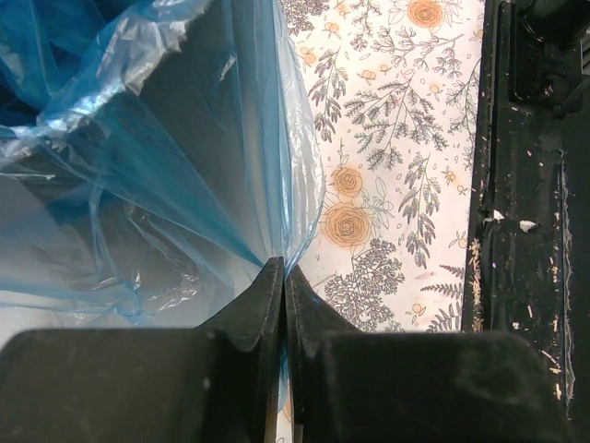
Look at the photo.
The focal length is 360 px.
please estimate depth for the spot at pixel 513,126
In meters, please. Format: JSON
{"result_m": 0.357}
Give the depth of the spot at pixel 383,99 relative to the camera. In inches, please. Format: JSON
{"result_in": 14.1}
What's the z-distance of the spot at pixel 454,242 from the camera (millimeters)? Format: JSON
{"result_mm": 319}
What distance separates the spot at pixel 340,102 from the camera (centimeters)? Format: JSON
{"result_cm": 35.5}
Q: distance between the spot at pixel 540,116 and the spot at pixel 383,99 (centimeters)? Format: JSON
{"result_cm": 16.1}
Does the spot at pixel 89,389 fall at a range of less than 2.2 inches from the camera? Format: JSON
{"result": true}
